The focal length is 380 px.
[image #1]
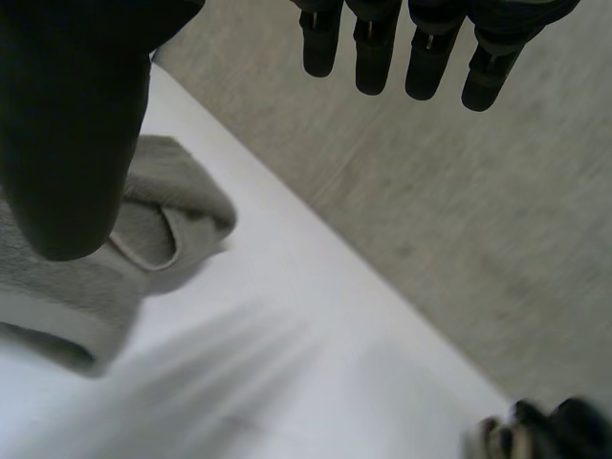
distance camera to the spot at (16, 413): 20.8 centimeters
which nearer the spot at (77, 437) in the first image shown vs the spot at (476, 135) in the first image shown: the spot at (77, 437) in the first image shown
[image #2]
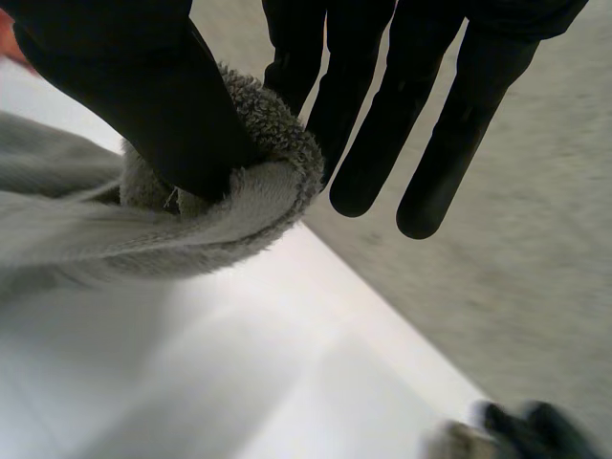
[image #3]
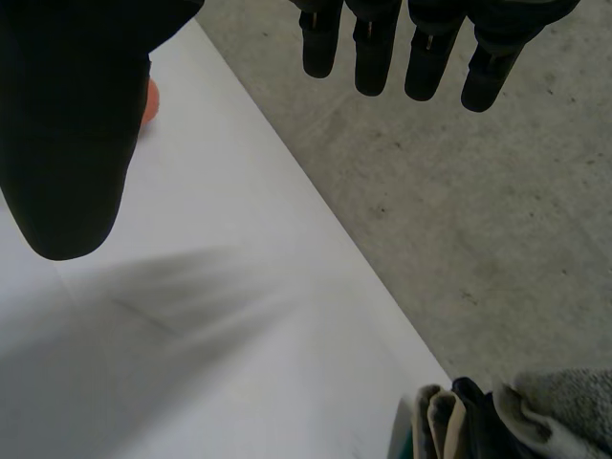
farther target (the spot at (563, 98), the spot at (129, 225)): the spot at (563, 98)
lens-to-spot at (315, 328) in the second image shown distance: 46.5 centimeters
